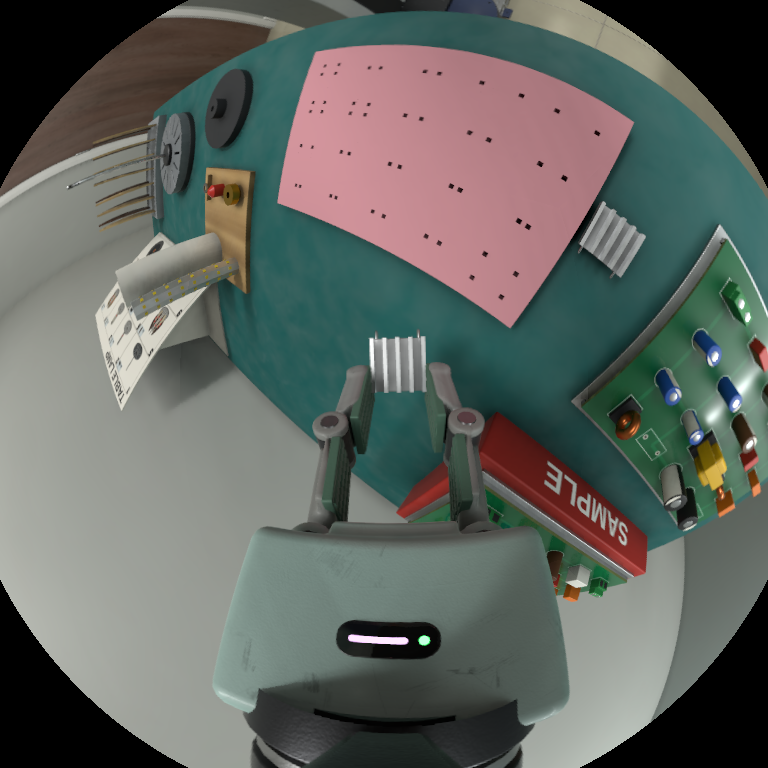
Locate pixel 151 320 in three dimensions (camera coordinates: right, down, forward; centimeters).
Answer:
(-44.4, -12.1, 34.5)

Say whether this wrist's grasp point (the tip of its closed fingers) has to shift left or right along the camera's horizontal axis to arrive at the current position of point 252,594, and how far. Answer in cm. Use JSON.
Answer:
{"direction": "left", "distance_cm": 3.6}

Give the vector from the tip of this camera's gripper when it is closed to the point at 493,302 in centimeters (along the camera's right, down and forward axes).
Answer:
(6.1, -5.9, 1.2)

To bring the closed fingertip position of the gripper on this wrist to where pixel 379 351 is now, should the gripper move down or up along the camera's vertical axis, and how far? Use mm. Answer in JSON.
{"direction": "up", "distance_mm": 26}

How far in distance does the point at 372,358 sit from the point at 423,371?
1.12 inches

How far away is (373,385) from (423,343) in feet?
0.117

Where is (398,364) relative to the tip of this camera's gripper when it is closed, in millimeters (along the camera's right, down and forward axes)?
(0, -18, 4)

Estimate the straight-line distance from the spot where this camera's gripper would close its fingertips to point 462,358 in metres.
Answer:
0.086

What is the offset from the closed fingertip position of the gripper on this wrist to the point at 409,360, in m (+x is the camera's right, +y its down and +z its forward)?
(0.006, -0.020, 0.003)

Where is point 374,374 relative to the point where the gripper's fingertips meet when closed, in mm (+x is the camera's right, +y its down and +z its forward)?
(-13, -12, 6)

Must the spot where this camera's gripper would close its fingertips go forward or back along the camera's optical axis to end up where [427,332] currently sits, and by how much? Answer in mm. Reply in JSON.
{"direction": "forward", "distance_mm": 67}

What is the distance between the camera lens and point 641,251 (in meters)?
0.081

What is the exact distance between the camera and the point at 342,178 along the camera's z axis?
0.492 ft

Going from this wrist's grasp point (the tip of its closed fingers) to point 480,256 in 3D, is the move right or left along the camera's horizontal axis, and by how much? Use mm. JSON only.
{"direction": "right", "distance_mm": 50}

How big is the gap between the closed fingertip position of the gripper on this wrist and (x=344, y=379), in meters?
0.173

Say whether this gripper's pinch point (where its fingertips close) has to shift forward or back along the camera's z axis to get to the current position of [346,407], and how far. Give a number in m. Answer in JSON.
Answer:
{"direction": "back", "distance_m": 0.024}

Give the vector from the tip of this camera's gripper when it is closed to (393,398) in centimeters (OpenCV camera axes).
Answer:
(0.2, 0.8, 13.3)

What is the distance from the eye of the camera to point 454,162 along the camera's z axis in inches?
4.29

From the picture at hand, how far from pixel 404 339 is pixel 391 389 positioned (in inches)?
1.15

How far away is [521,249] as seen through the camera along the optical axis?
0.394 feet
